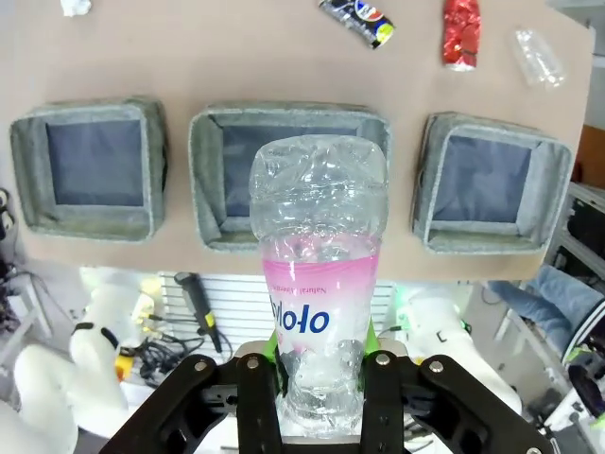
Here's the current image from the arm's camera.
Check if the spot at pixel (198, 80) is closer to camera than the spot at pixel (487, 359). True or false? -> true
I want to know how far the spot at pixel (222, 396) is from the spot at pixel (487, 359). I need it in cm. -> 262.6 centimetres
Compared with the spot at pixel (222, 396), is the spot at pixel (201, 130) closer to the camera? True or false? -> false
How far away does the spot at pixel (37, 195) sit from the point where this was shot (cm)? -> 52.1 centimetres
depth from camera for the spot at pixel (94, 136)
I need it in cm. -> 50.3 centimetres
quick q: the spot at pixel (379, 87) under 90 centimetres from the cam? True or false? -> true
Quick check: how far is the spot at pixel (379, 87) from the spot at pixel (37, 195) (cm)? -> 65.7 centimetres
